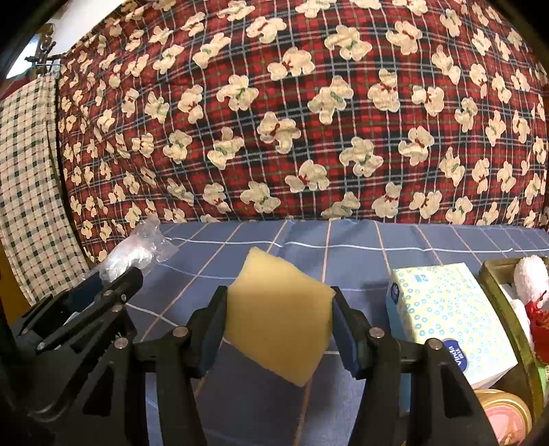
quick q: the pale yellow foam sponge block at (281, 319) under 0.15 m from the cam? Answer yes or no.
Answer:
yes
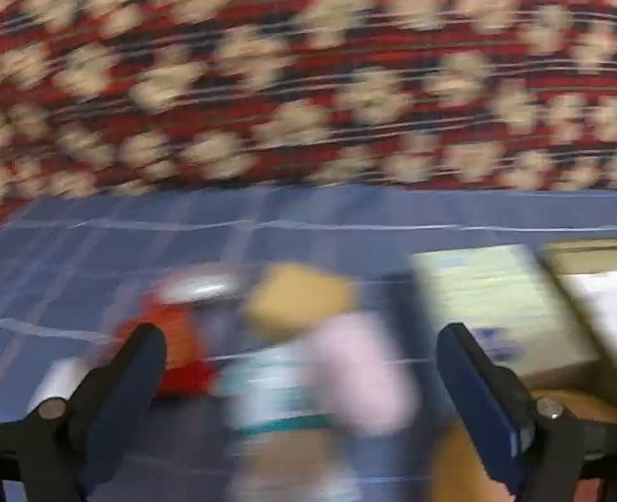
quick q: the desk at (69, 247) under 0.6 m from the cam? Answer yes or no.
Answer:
yes
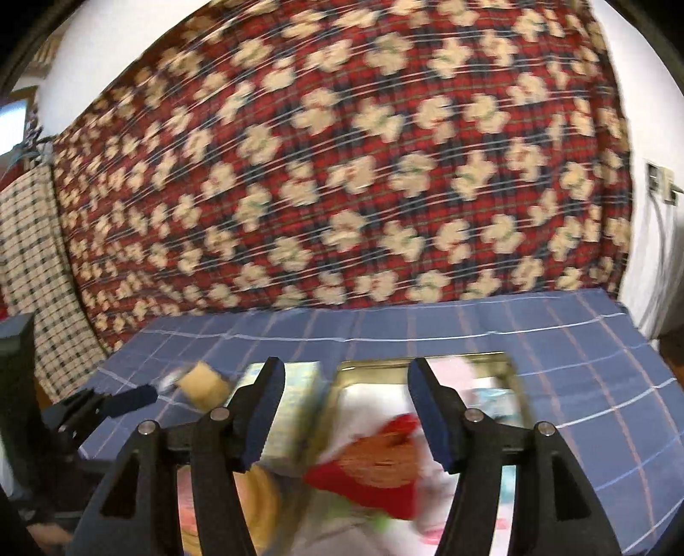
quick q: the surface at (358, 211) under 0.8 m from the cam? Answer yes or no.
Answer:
yes
